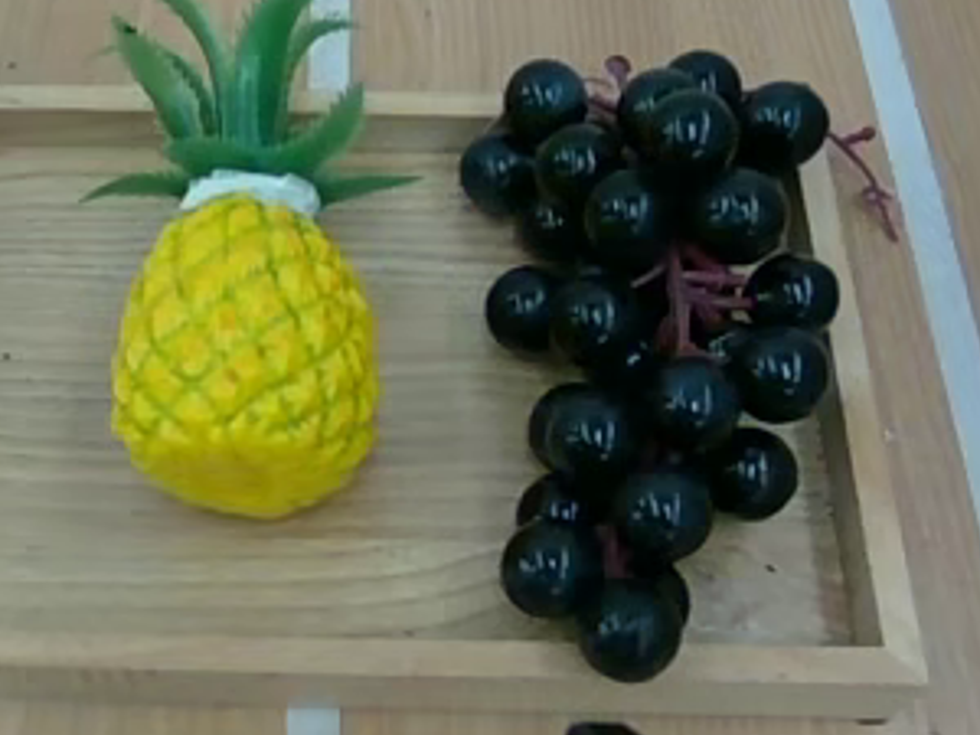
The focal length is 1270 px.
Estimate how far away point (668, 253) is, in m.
0.29
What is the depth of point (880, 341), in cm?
32.6
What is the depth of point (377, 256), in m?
0.33
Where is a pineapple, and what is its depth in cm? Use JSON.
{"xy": [249, 331], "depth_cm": 25.2}
